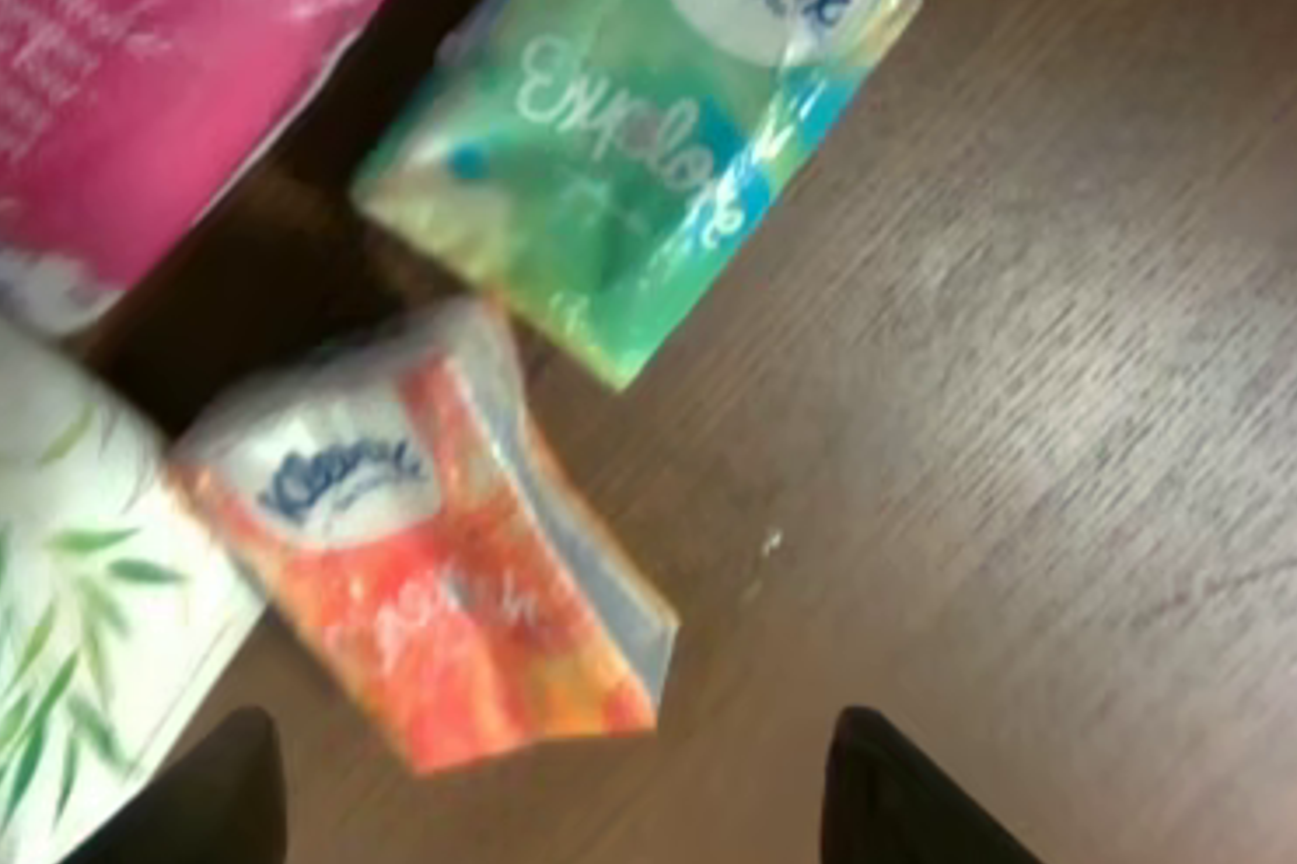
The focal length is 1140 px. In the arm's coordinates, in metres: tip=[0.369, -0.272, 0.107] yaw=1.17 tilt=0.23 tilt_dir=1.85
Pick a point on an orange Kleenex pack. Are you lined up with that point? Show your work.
Orange Kleenex pack: at (431, 578)
Where the gripper would land: (446, 455)
Gap right in the image ≈ -0.002 m
Gap up in the image ≈ -0.023 m
Image right, in the arm's axes = (cos(yaw), sin(yaw)) = (cos(1.17), sin(1.17)) = (0.390, 0.921)
Image up, in the arm's axes = (-sin(yaw), cos(yaw)) = (-0.921, 0.390)
Move = gap right * image right + gap up * image up = -0.002 * (0.390, 0.921) + (-0.023) * (-0.921, 0.390) = (0.020, -0.011) m
Target = tip + move = (0.369, -0.272) + (0.020, -0.011) = (0.389, -0.283) m
Distance to move = sqrt(0.020^2 + (-0.011)^2) = 0.023 m
Lined up (within 0.02 m)? 0.023 >= 0.02, so no
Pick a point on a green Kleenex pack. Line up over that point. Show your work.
Green Kleenex pack: at (634, 82)
Where the gripper would land: (446, 455)
Gap right in the image ≈ 0.027 m
Gap up in the image ≈ 0.053 m
Image right, in the arm's axes = (cos(yaw), sin(yaw)) = (cos(1.17), sin(1.17)) = (0.390, 0.921)
Image up, in the arm's axes = (-sin(yaw), cos(yaw)) = (-0.921, 0.390)
Move = gap right * image right + gap up * image up = 0.027 * (0.390, 0.921) + 0.053 * (-0.921, 0.390) = (-0.038, 0.046) m
Target = tip + move = (0.369, -0.272) + (-0.038, 0.046) = (0.331, -0.226) m
Distance to move = sqrt((-0.038)^2 + 0.046^2) = 0.060 m
Already lined up (within 0.02 m)? 0.060 >= 0.02, so no
